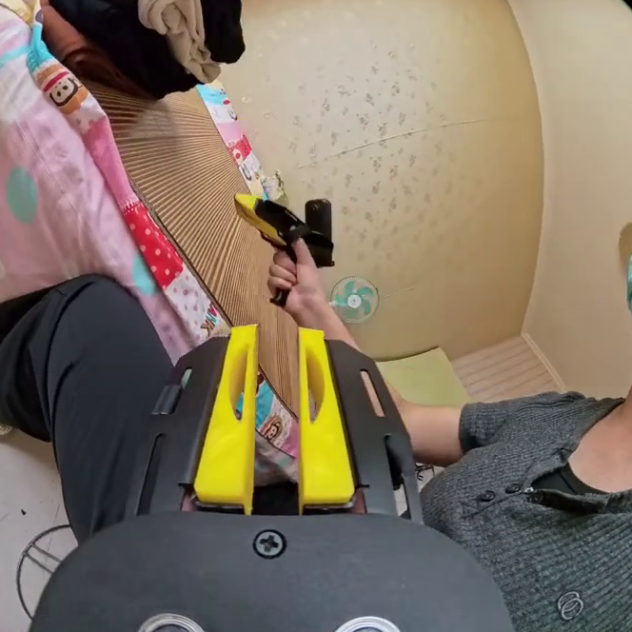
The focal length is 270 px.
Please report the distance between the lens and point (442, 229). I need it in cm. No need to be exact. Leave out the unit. 227
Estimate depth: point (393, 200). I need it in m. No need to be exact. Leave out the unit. 2.07
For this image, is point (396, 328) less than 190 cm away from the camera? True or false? false
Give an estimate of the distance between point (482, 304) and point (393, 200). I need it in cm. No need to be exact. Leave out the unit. 170
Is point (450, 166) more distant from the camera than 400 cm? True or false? false
